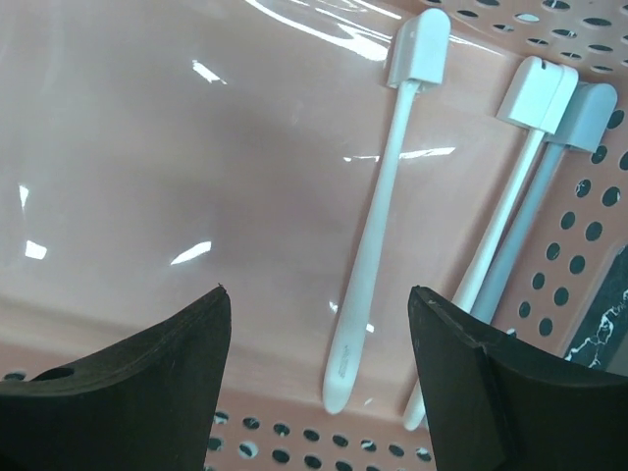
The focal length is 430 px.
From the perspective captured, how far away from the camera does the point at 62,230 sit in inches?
7.38

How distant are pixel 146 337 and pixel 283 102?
0.113m

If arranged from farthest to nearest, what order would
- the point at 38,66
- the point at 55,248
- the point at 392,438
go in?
the point at 392,438 → the point at 55,248 → the point at 38,66

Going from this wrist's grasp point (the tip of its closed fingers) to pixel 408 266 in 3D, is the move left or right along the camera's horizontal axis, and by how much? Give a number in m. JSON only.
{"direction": "right", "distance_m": 0.049}

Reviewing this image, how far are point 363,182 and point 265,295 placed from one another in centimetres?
7.0

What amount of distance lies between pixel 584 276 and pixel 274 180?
0.133 m

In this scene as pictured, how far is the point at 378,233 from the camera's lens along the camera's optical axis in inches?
7.68

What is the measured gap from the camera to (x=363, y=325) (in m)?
0.207

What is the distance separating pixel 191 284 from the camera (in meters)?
0.199

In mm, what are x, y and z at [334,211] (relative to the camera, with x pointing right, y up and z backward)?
(9, 11, -192)

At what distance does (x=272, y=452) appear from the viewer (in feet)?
0.615

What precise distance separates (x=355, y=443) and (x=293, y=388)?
40 mm

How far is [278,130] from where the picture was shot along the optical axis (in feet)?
0.591

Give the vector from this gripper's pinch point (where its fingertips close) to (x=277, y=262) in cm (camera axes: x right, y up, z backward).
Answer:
(-1.4, 0.7, -4.9)

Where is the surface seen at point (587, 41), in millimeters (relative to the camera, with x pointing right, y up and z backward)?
(92, 65, -140)

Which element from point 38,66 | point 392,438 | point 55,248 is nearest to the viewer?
point 38,66

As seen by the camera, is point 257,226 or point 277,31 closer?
point 277,31

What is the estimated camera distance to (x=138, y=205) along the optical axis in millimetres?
186

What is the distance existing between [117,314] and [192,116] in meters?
0.099

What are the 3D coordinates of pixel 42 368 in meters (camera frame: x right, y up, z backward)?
(-0.124, -0.061, -0.195)

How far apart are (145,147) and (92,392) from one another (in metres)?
0.137

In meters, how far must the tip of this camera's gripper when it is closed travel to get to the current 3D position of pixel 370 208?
0.060

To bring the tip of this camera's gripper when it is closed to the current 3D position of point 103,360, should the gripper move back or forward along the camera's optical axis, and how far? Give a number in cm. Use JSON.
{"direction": "back", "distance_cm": 6.4}

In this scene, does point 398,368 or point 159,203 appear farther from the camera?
point 398,368

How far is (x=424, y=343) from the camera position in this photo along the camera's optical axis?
124mm

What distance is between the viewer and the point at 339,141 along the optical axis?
183 mm

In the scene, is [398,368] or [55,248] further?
[398,368]
